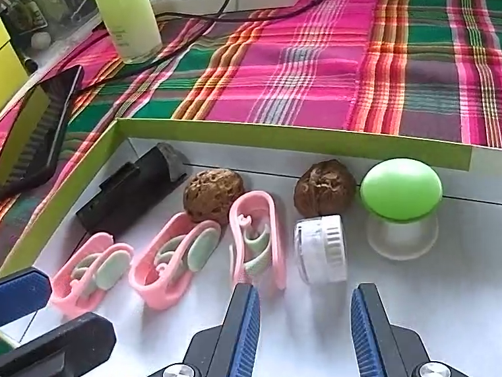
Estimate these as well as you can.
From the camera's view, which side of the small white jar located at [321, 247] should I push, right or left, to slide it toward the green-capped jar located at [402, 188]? left
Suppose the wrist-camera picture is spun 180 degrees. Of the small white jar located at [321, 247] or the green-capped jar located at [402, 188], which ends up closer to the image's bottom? the green-capped jar
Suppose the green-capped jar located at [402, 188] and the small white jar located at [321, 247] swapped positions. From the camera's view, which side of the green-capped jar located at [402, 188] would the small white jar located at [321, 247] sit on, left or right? right
